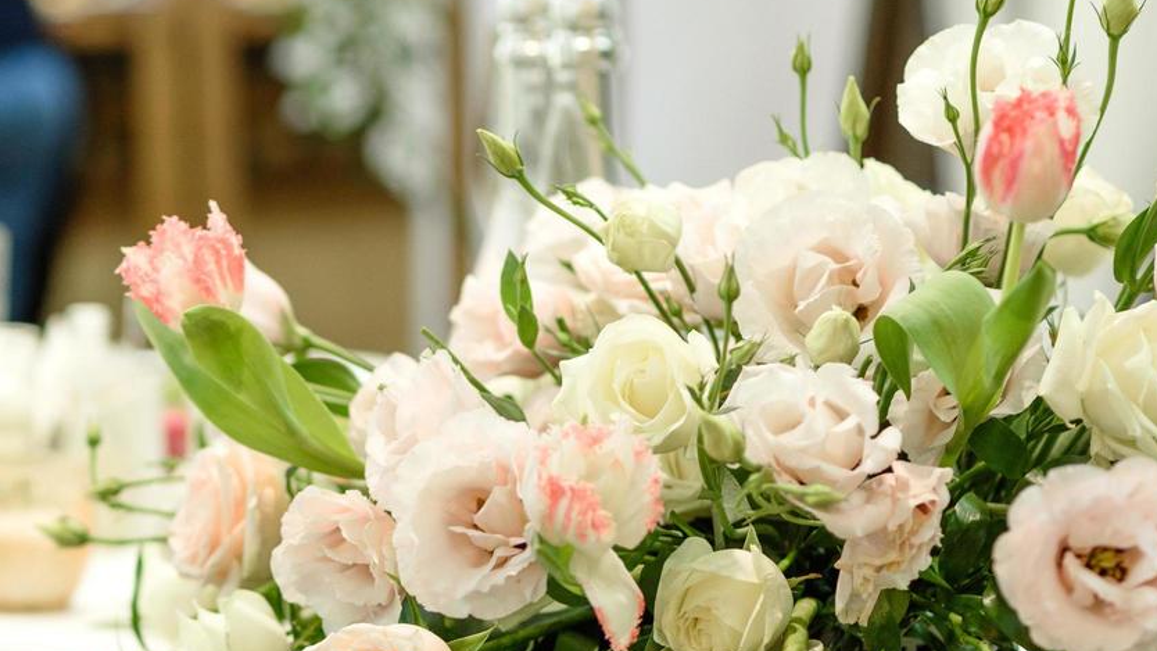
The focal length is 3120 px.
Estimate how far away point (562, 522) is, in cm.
105.8
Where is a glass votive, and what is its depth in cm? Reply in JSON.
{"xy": [20, 528], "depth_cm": 156.7}
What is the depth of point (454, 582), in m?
1.084
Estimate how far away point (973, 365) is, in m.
1.064
